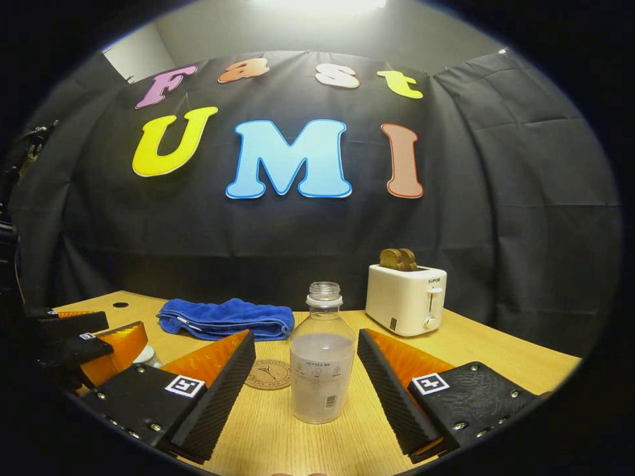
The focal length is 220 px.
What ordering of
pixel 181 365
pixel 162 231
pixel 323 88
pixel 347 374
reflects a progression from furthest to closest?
pixel 323 88 > pixel 162 231 > pixel 347 374 > pixel 181 365

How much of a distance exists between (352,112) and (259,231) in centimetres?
55.8

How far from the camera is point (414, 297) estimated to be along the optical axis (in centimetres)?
36.8

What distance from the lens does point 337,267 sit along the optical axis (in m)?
0.574

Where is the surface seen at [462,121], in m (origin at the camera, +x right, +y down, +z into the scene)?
(0.683, -0.616, 0.663)

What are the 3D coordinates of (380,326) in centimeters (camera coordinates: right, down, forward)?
(15.4, 24.1, 45.6)

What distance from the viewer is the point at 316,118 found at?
1.948 feet

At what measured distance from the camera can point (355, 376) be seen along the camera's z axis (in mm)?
255

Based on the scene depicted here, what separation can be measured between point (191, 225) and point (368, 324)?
1.882ft

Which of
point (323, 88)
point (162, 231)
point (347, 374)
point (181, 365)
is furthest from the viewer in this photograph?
point (323, 88)

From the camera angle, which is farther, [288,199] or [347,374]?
[288,199]

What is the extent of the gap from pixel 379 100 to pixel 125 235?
1042 mm

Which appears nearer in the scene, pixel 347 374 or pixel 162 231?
pixel 347 374

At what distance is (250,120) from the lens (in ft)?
1.870

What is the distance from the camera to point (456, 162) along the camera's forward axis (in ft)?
2.082

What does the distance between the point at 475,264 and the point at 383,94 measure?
2.667 feet

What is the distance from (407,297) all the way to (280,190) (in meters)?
0.429

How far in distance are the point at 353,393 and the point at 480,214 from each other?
78.6 cm

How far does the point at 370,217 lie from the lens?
58.4 centimetres

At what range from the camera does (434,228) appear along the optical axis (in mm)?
606

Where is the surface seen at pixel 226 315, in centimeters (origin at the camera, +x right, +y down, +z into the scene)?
(-19.9, 19.5, 40.9)

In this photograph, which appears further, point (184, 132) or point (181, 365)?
point (184, 132)

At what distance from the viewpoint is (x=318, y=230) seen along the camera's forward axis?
0.566 metres
